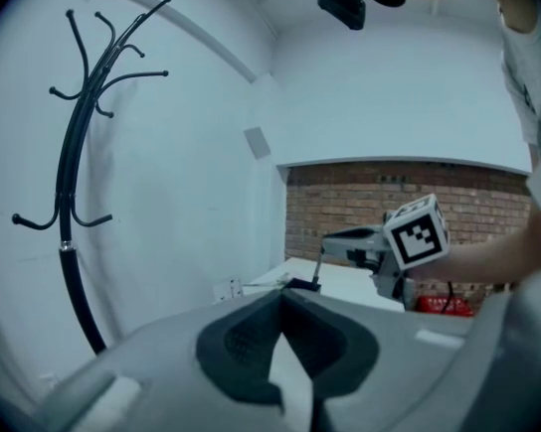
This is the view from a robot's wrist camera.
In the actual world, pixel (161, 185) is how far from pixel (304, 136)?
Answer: about 90.1 centimetres
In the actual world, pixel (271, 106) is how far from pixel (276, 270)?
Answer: about 111.7 centimetres
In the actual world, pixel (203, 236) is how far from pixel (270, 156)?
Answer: about 69.4 centimetres
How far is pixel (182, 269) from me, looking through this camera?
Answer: about 66.2 centimetres
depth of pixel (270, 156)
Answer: about 101.4 centimetres
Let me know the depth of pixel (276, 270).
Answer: about 74.2 centimetres
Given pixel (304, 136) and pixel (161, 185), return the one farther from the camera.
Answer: pixel (304, 136)
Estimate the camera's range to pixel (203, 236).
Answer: about 76.5 centimetres
